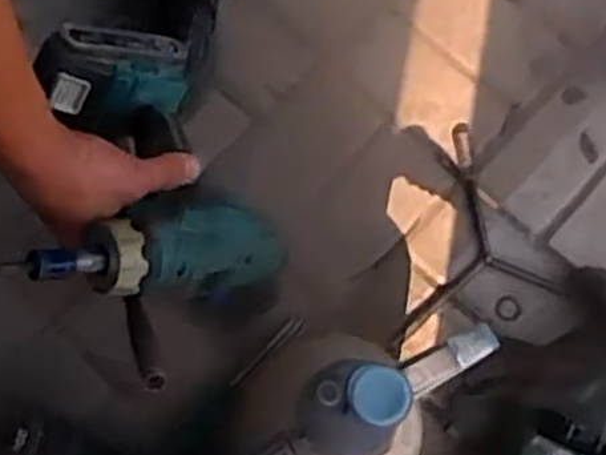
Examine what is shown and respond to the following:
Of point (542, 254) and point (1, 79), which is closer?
point (1, 79)

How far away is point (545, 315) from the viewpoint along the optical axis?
35.73 inches

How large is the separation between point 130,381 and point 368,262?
27.0cm

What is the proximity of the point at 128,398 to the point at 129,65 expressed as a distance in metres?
0.355

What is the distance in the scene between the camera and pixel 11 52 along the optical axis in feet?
1.452

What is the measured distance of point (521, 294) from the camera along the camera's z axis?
0.915 metres

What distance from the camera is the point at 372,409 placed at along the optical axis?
1.820ft

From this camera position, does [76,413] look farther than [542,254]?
No

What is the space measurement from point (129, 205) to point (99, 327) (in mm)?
341

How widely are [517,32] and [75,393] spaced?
61.5 centimetres

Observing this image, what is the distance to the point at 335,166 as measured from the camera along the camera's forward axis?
0.955 metres

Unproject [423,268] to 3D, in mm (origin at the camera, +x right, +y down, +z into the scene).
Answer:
(122, 42, 922)

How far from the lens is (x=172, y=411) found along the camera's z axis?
835 millimetres

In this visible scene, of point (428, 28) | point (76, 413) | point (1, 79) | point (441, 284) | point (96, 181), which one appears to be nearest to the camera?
point (1, 79)

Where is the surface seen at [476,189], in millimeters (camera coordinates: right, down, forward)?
(178, -39, 941)

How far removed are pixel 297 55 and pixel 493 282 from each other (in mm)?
322

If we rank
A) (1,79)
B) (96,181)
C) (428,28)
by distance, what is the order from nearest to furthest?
(1,79) → (96,181) → (428,28)

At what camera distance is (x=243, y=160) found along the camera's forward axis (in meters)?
0.933

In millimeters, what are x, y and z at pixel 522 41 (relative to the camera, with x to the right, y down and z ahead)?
(241, -204, 1015)

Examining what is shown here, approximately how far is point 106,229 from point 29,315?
0.366 meters

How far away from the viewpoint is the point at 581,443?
767 mm

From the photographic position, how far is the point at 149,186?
1.812 feet

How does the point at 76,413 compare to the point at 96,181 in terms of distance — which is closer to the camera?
the point at 96,181
